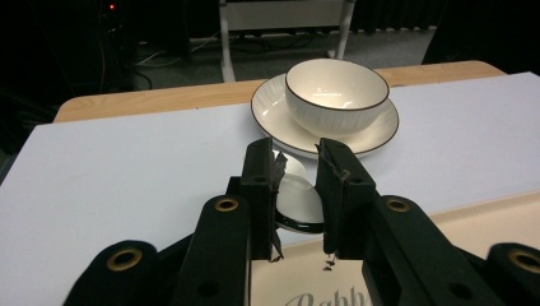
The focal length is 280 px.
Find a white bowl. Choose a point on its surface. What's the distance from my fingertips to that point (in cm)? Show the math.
Where the fingertips would meet: pixel (293, 171), depth ≈ 11.4 cm
White bowl: pixel (336, 91), depth ≈ 35.7 cm
Forward = object depth - fingertip depth = 35.7 - 11.4 = 24.3 cm
Right of the fingertips ≈ 7.7 cm
Down from the fingertips ≈ -8.8 cm
Distance = √(forward² + right² + down²) = √(24.3² + 7.7² + (-8.8)²) = 27.0 cm
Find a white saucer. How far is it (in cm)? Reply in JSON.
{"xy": [373, 138], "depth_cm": 32.2}
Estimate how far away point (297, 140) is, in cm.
32.9
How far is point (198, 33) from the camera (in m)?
2.014
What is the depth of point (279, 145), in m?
0.309
